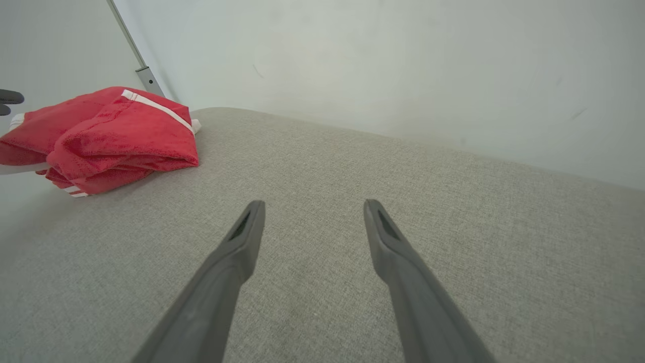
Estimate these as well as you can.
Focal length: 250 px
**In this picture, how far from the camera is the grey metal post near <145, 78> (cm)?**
About 80 cm

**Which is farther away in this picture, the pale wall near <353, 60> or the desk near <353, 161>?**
The pale wall

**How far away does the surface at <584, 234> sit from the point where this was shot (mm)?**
About 155 mm

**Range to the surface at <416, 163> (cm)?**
About 24 cm

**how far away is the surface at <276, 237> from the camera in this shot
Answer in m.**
About 0.18 m

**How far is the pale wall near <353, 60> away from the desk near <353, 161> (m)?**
About 0.24 m

